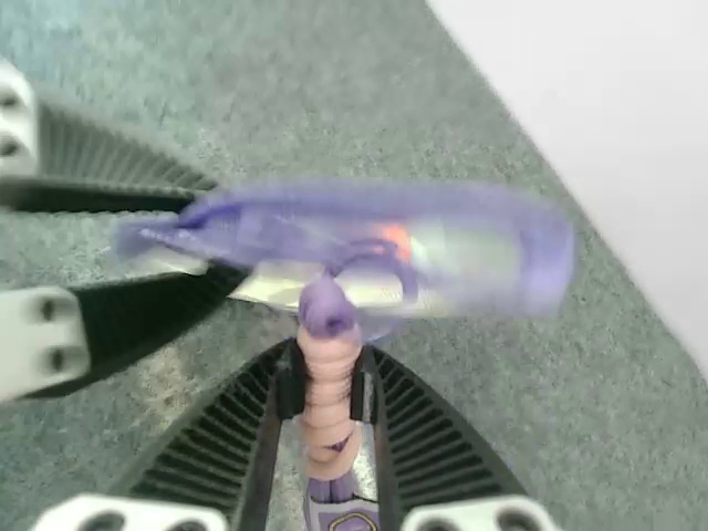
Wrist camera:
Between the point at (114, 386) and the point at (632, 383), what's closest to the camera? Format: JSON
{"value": "point at (114, 386)"}
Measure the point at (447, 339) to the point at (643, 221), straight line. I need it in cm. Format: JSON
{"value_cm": 20.2}
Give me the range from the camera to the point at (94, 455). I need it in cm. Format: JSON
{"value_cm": 27.7}
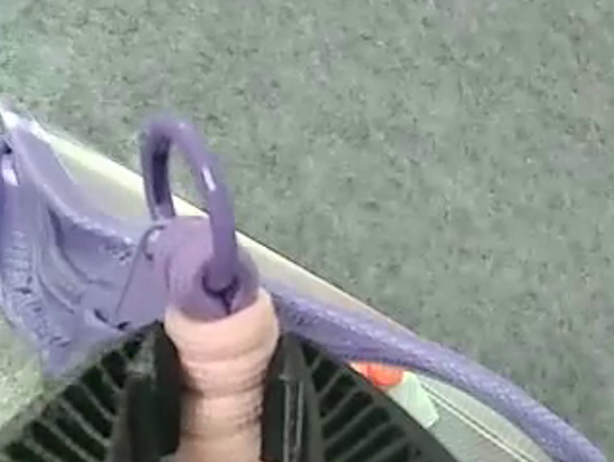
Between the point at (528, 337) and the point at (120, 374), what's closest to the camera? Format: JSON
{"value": "point at (120, 374)"}
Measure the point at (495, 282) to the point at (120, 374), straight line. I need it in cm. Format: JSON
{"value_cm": 28.7}
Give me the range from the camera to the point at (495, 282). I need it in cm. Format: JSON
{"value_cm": 38.2}
